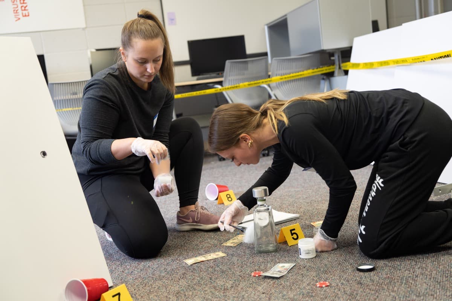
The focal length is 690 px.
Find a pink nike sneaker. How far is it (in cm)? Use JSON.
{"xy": [197, 219], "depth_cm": 330.2}
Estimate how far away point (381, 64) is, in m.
4.369
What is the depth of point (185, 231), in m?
3.343
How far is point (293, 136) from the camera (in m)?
2.590
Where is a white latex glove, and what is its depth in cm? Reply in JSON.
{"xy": [149, 149], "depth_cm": 267.6}
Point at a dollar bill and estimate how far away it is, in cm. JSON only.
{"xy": [205, 257], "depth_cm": 287.1}
